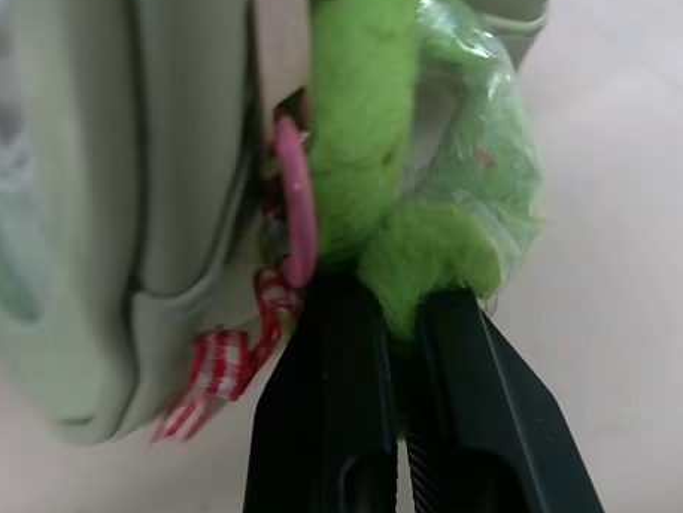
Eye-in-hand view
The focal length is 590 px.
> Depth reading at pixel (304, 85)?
I'd estimate 71 millimetres.
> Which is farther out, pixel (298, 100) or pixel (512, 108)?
The farther one is pixel (512, 108).
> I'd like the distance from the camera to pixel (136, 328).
Estimated at 72 millimetres.
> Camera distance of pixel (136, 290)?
About 68 millimetres from the camera.
